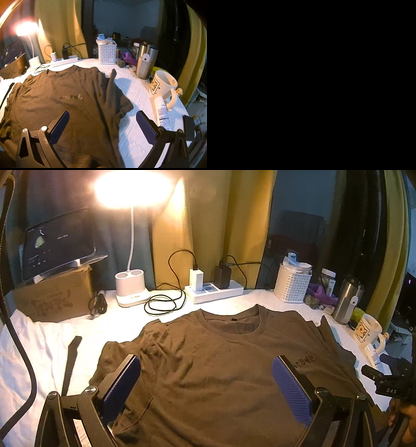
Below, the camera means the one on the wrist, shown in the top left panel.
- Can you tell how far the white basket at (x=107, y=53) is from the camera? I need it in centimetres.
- 39.2cm
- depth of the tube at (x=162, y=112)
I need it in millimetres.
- 170mm
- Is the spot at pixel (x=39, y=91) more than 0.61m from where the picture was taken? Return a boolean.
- False
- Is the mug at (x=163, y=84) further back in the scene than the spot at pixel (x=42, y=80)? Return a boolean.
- False
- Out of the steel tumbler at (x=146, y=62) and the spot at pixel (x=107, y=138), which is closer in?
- The spot at pixel (x=107, y=138)
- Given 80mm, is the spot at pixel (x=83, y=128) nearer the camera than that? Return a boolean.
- False
